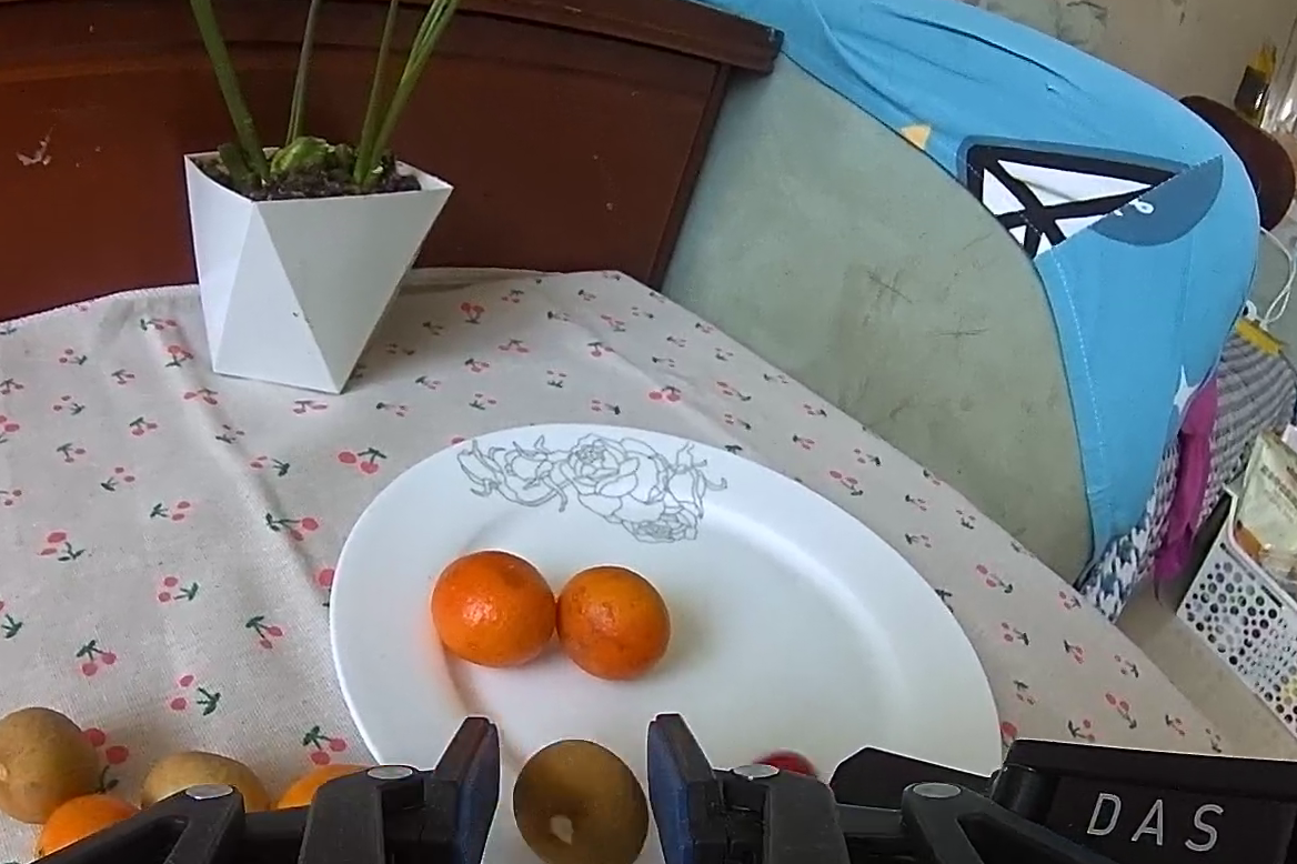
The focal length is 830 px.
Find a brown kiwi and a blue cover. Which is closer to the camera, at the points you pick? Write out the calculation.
Brown kiwi: at (577, 800), depth ≈ 13.7 cm
Blue cover: at (1133, 208), depth ≈ 29.7 cm
Comparison: 13.7 < 29.7
Closer: brown kiwi
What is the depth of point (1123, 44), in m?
1.245
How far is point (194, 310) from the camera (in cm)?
33.9
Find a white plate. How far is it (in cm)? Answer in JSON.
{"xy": [812, 640], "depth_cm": 25.9}
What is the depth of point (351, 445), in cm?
28.7
